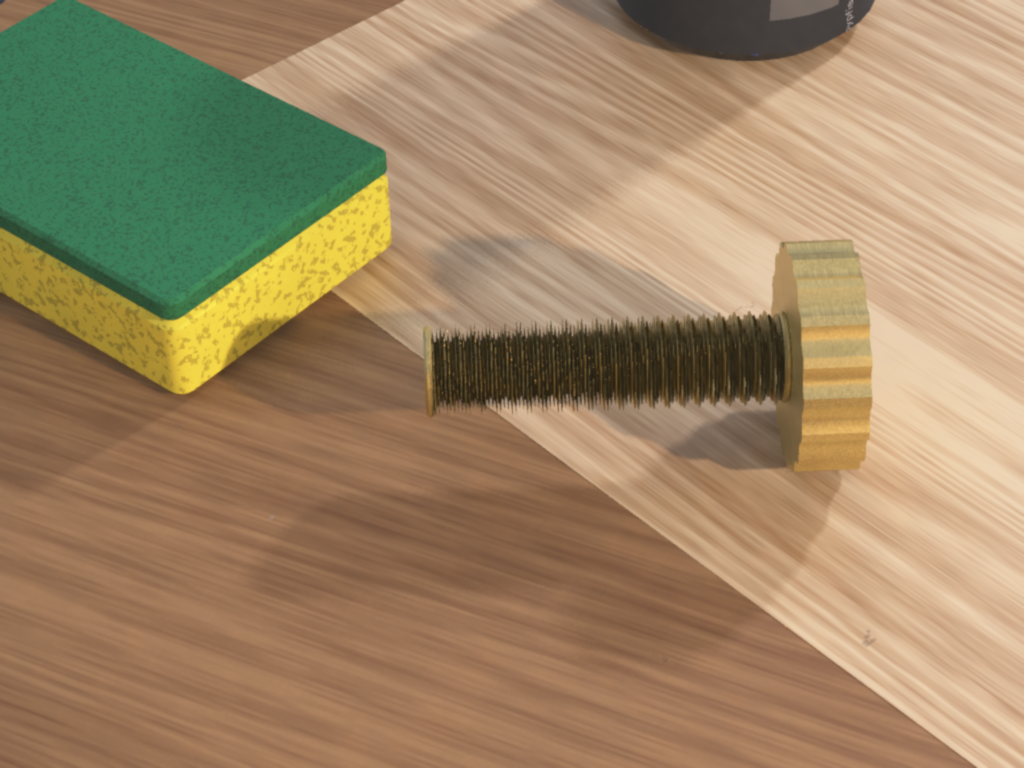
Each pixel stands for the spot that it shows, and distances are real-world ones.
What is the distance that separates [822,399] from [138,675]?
0.145 meters

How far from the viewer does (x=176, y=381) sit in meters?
0.515

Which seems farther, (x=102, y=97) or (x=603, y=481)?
(x=102, y=97)

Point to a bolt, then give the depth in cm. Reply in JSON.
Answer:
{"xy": [698, 360], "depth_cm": 48.0}

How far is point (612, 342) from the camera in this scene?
0.485 meters

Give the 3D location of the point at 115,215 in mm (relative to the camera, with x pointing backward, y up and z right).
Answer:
(-523, 37, -88)

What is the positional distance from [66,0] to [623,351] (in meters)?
0.194

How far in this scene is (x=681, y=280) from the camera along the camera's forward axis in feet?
1.796

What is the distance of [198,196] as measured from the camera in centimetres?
52.8

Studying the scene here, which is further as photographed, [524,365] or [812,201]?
[812,201]

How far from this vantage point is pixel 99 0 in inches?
25.30

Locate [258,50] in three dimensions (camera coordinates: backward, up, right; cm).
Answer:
(-62.3, 8.8, -6.7)

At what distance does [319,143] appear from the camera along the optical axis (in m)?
0.542

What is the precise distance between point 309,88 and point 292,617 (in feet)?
0.608

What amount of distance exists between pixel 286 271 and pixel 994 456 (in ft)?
0.526

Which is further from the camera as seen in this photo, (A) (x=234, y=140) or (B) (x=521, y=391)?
(A) (x=234, y=140)

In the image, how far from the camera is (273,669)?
460 millimetres

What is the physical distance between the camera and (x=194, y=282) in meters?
0.505
